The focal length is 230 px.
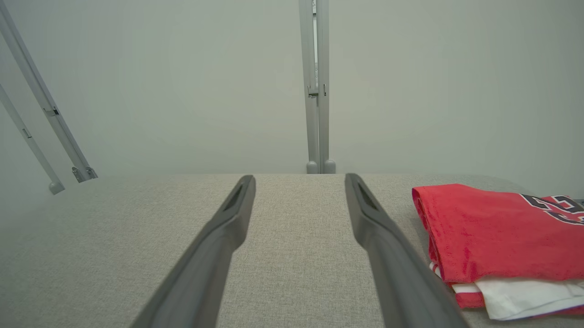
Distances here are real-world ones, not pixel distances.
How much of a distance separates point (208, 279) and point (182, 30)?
25.87 inches

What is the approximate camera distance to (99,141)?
75.1 centimetres

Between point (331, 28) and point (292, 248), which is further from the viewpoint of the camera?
point (331, 28)

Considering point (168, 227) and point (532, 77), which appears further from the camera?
point (532, 77)

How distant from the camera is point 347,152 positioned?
643 millimetres

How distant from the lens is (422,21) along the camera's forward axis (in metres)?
0.477

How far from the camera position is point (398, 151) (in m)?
0.622

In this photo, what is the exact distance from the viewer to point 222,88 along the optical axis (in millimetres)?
605

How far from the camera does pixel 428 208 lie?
0.257 meters

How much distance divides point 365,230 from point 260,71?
0.563m

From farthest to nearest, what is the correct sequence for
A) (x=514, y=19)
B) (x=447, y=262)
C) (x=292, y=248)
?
(x=514, y=19), (x=292, y=248), (x=447, y=262)

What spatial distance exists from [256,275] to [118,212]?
1.018ft

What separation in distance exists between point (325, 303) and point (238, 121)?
52.1cm

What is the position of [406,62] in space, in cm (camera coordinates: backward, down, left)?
(-51.9, -23.7, -27.0)

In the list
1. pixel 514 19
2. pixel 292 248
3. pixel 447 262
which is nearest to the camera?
pixel 447 262

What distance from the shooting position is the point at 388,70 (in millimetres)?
532

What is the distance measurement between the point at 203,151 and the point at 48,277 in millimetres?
461

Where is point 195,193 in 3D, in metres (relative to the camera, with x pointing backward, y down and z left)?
(-0.441, 0.061, 0.190)

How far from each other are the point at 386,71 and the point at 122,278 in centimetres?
63.4

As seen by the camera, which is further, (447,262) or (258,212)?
(258,212)

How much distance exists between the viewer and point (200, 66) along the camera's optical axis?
0.587 meters

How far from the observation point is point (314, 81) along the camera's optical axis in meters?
0.561

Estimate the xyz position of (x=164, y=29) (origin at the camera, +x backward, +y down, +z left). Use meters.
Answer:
(-0.554, -0.337, 0.319)
